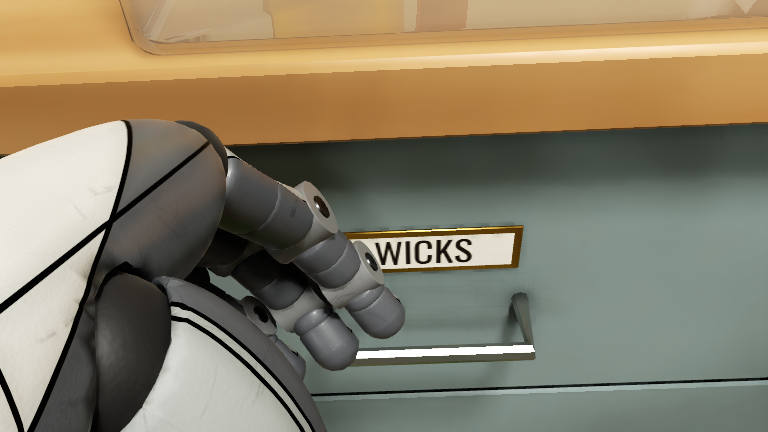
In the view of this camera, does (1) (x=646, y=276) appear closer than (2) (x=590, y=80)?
No

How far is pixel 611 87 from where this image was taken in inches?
9.60

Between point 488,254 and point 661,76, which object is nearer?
point 661,76

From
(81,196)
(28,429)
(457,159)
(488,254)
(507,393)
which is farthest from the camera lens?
(507,393)

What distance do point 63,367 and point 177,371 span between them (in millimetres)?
15

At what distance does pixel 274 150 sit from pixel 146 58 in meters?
0.07

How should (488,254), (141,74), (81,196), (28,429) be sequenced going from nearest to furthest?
1. (28,429)
2. (81,196)
3. (141,74)
4. (488,254)

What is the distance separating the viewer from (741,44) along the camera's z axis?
236mm

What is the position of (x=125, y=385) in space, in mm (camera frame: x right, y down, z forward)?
(-30, 20, 79)

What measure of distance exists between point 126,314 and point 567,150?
9.39 inches

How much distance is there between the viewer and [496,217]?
315 millimetres

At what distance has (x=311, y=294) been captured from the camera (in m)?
0.21

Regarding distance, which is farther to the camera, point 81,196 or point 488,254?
point 488,254

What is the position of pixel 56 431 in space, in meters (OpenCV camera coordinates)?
(-0.032, 0.021, 0.067)

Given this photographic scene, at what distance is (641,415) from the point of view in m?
0.43

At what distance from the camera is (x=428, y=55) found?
0.782ft

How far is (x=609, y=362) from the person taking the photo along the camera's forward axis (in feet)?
1.28

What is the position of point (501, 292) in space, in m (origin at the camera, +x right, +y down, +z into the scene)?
(0.061, 0.040, 0.350)

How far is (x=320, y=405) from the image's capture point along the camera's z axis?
0.42 metres

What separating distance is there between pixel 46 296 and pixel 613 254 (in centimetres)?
30.0

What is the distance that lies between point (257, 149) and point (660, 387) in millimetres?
285

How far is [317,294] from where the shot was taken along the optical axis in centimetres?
20.7

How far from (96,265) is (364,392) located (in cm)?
34.8
